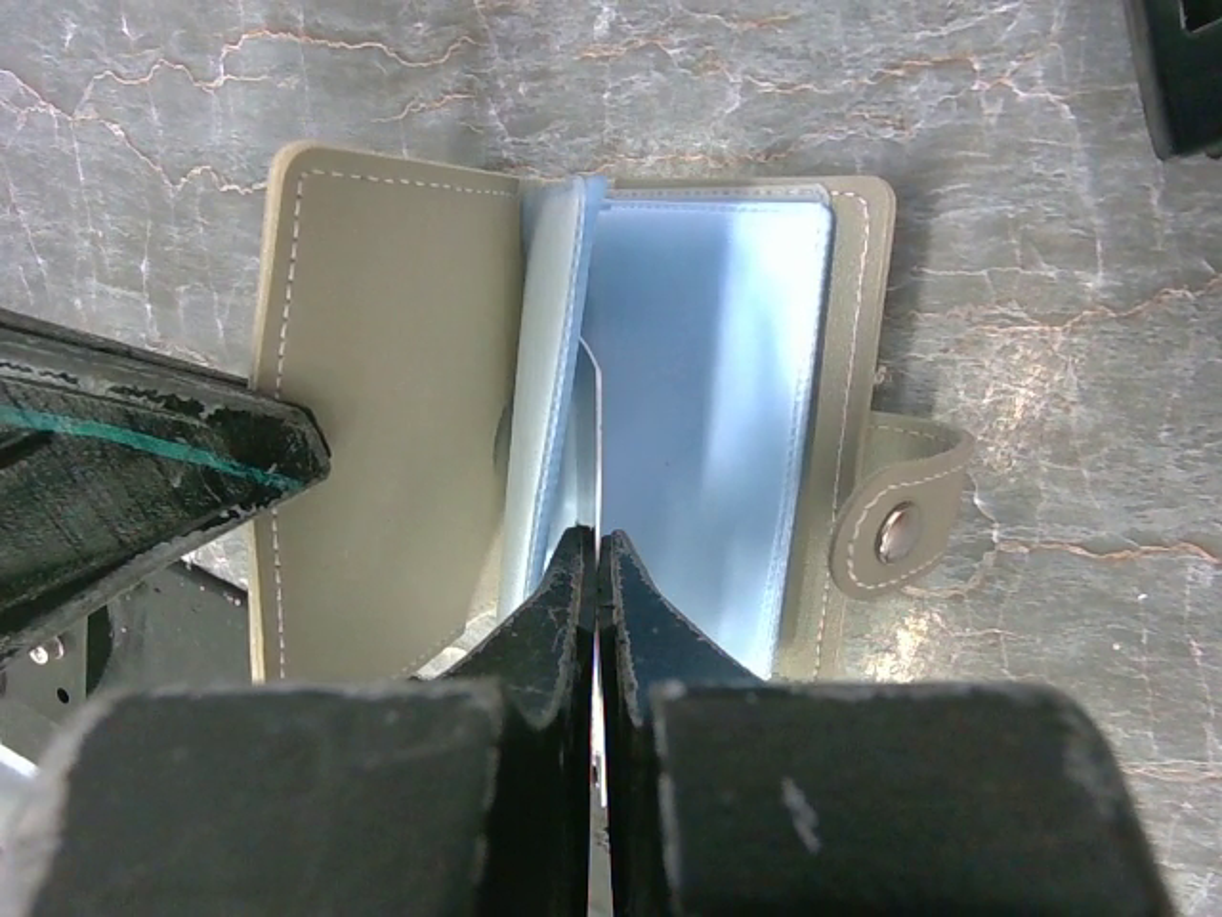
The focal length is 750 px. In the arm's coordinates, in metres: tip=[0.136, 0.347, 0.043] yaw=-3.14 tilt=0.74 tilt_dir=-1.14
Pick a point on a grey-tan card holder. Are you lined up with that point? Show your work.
Grey-tan card holder: at (396, 329)
Spot straight below the gripper: (621, 528)
Error right in the image ~ -0.030 m
Error up in the image ~ 0.044 m
Image right, in the arm's axes = (cos(yaw), sin(yaw)) = (cos(-3.14), sin(-3.14)) = (-1.000, -0.002)
Image up, in the arm's axes = (-sin(yaw), cos(yaw)) = (0.002, -1.000)
Move = error right * image right + error up * image up = -0.030 * (-1.000, -0.002) + 0.044 * (0.002, -1.000) = (0.030, -0.044) m
Target = tip + move = (0.136, 0.347) + (0.030, -0.044) = (0.166, 0.303) m
Length of the move = sqrt(0.030**2 + (-0.044)**2) = 0.053 m
Lined up (within 0.02 m)? 0.053 >= 0.02, so no
